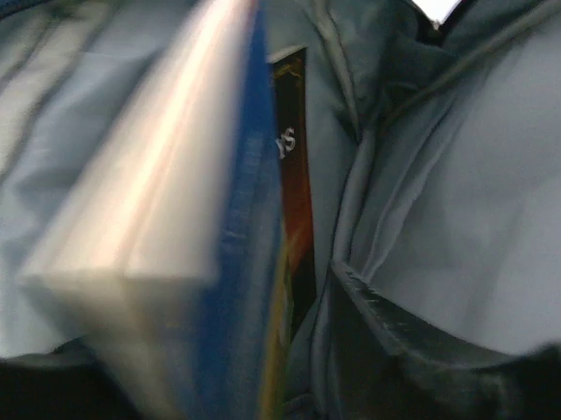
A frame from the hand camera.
[request] what depth is the spot at pixel 26,178 at
(1) 2.0 inches
(2) 4.3 inches
[reply] 2
[request] does the spot at pixel 552,217 sit closer to the lens than the spot at pixel 83,33 does
(1) Yes
(2) No
[reply] 2
[request] Judging from the image, how far is the spot at pixel 26,178 from the spot at pixel 470,41?
(1) 6.2 inches
(2) 10.1 inches
[reply] 2
[request] How far is the spot at pixel 436,224 to the spot at pixel 552,217?
(1) 2.7 inches
(2) 5.6 inches
[reply] 1
